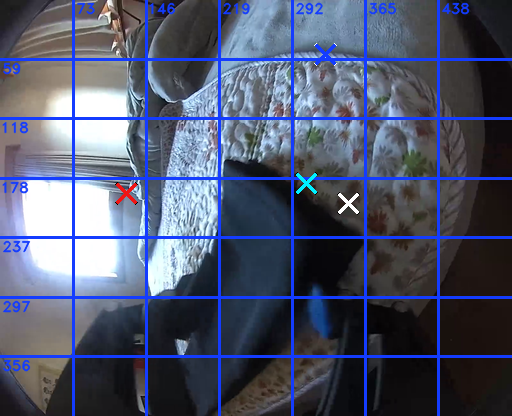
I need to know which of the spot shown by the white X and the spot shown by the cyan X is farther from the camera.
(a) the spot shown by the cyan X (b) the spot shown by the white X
a
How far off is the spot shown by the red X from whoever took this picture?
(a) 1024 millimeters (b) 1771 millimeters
b
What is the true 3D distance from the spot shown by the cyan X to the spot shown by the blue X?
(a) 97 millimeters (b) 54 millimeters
a
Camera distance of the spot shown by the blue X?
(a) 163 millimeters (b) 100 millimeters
b
